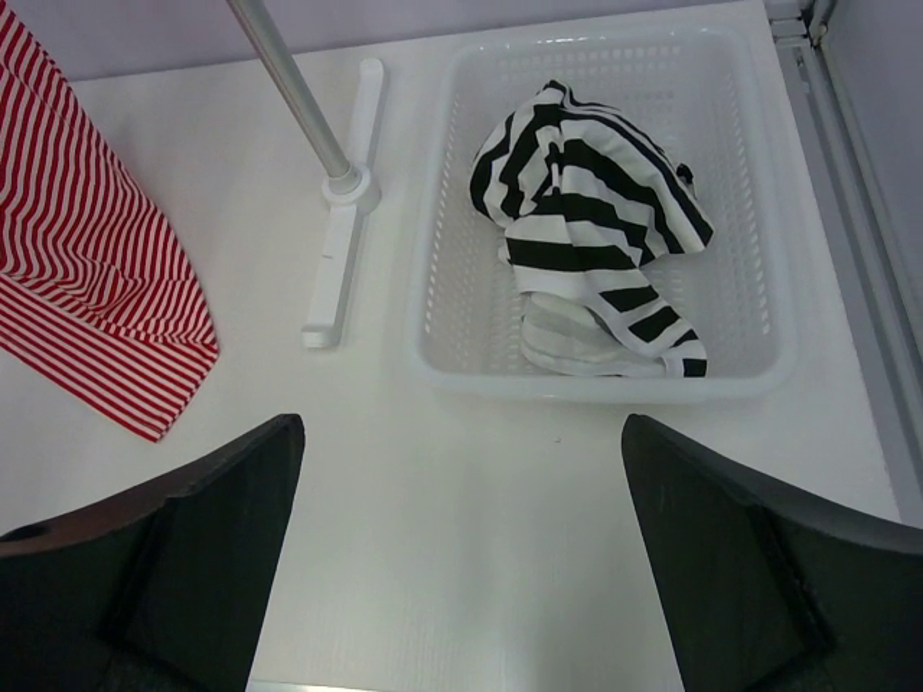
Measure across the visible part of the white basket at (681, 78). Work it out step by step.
Physical span ≈ 27.0 cm
Opposite edges: (422, 203), (783, 215)
Apparent span = √((783 − 422)² + (215 − 203)²) = 361 px
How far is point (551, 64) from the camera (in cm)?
52.7
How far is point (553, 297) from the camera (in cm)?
43.2
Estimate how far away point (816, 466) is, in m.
0.424
